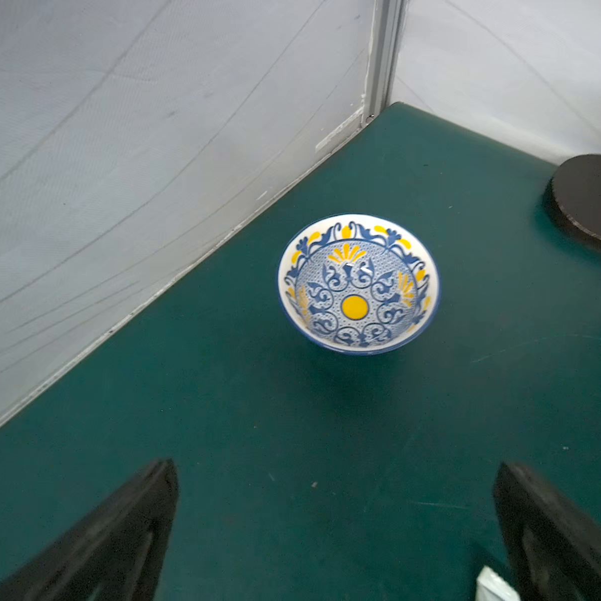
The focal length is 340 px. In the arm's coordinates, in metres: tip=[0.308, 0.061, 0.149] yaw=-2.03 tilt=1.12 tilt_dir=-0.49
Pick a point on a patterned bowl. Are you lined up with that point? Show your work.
Patterned bowl: at (358, 283)
Where the gripper would land if lowered vertically: (324, 530)
Gap right in the image ≈ 0.025 m
Gap up in the image ≈ 0.170 m
Image right, in the arm's axes = (cos(yaw), sin(yaw)) = (cos(-2.03), sin(-2.03)) = (-0.443, -0.896)
Image up, in the arm's axes = (-sin(yaw), cos(yaw)) = (0.896, -0.443)
Move = gap right × image right + gap up × image up = 0.025 × (-0.443, -0.896) + 0.170 × (0.896, -0.443) = (0.141, -0.098) m
New position = tip + move = (0.308, 0.061) + (0.141, -0.098) = (0.449, -0.037) m
Length of the move = √(0.141² + (-0.098)²) = 0.172 m
Lined up (within 0.02 m)? 0.172 ≥ 0.02, so no
